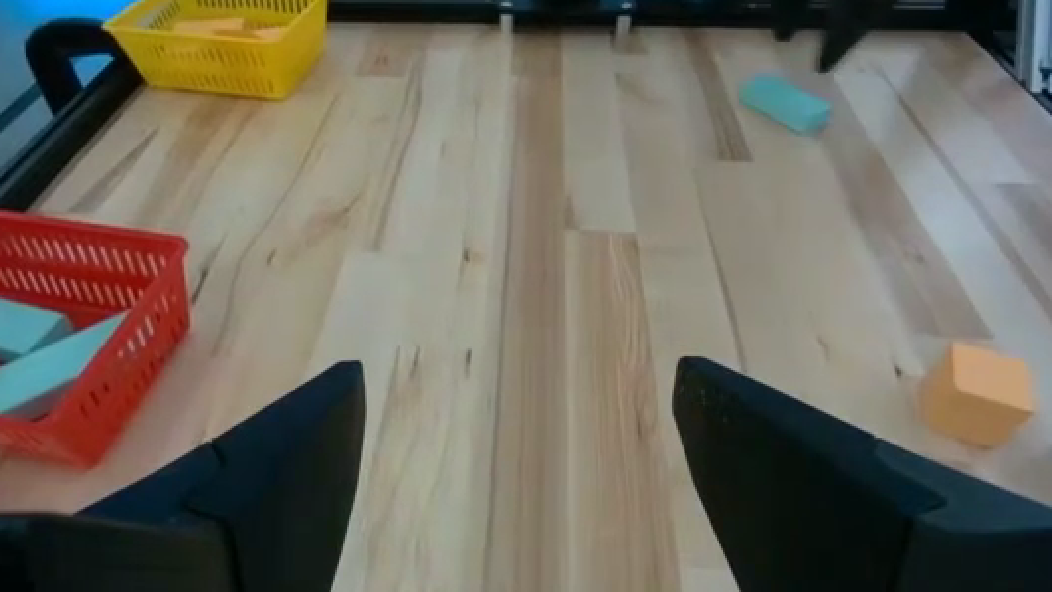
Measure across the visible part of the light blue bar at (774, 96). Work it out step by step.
True span ≈ 7.2 cm
Edge pixels: (743, 81), (824, 122)
Span in pixels = √((824 - 743)² + (122 - 81)²) = 91 px
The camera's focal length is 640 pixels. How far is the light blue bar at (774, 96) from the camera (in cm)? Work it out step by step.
Distance from the camera = focal length · true span / span in pixels = 640 · 7.2 / 91 = 50.6 cm
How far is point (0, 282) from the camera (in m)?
0.363
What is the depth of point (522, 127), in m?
0.485
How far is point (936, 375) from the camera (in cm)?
29.8
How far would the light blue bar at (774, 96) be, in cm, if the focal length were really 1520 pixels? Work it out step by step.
Distance from the camera = focal length · true span / span in pixels = 1520 · 7.2 / 91 = 120.3 cm
